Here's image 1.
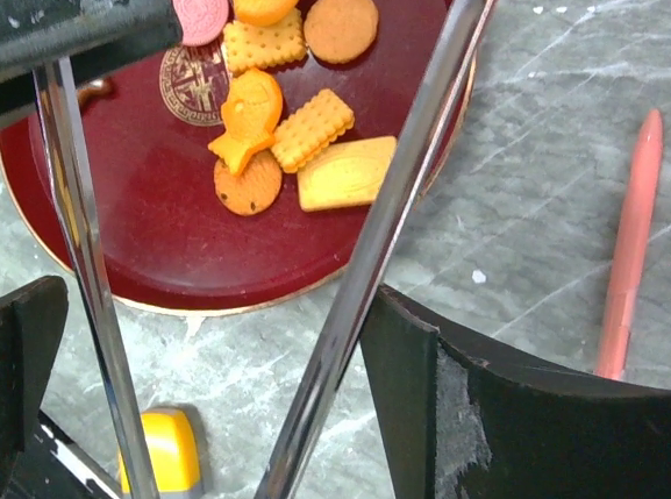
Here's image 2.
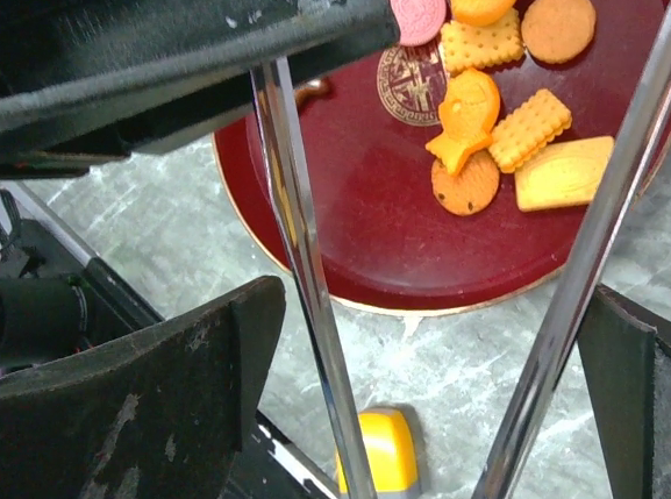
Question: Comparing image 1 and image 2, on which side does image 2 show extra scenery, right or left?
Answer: left

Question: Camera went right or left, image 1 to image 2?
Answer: left

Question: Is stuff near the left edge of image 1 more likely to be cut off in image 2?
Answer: no

